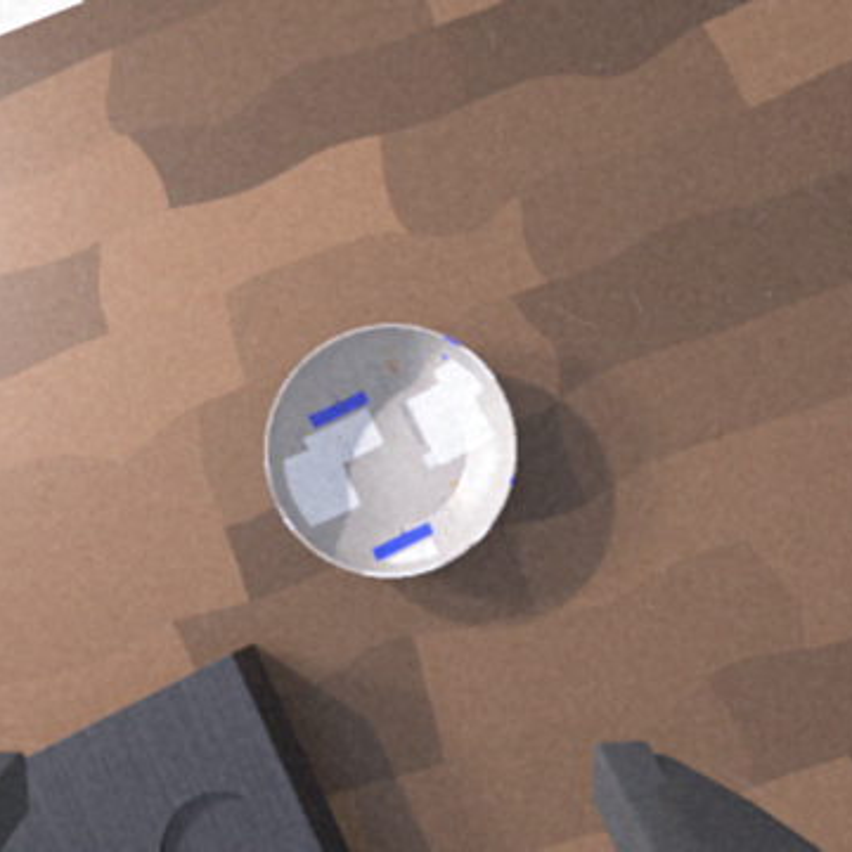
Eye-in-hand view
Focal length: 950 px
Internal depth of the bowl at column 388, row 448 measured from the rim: 2cm
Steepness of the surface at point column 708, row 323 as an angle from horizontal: 0 degrees
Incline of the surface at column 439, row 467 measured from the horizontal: 0 degrees
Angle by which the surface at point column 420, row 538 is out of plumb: 60 degrees
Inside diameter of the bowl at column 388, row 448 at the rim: 10cm
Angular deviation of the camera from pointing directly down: 8 degrees
